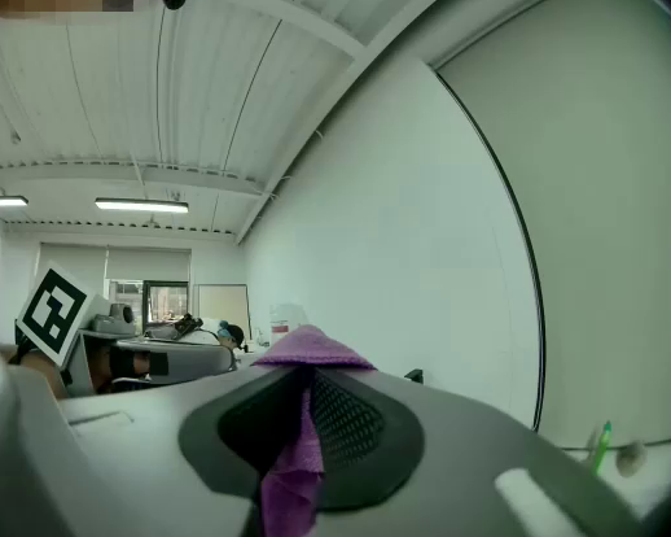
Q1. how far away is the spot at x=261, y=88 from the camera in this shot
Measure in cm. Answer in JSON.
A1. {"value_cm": 118.5}

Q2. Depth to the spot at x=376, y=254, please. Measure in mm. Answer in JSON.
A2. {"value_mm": 1145}

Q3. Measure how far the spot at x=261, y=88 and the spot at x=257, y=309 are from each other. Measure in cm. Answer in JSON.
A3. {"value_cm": 304.0}

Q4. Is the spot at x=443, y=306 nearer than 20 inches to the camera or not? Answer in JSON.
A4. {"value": false}

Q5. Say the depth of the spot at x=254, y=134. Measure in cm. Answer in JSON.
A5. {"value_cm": 164.6}

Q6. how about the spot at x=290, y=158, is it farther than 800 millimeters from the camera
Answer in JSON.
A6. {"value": true}

